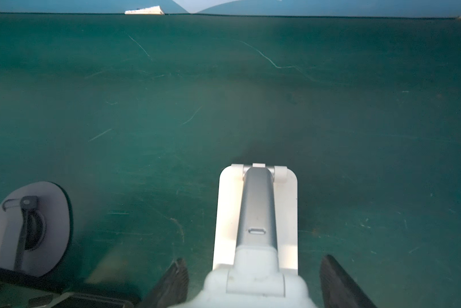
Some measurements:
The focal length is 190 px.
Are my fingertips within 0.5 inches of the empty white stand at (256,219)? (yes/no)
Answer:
No
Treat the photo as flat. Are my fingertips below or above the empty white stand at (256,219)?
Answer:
Below
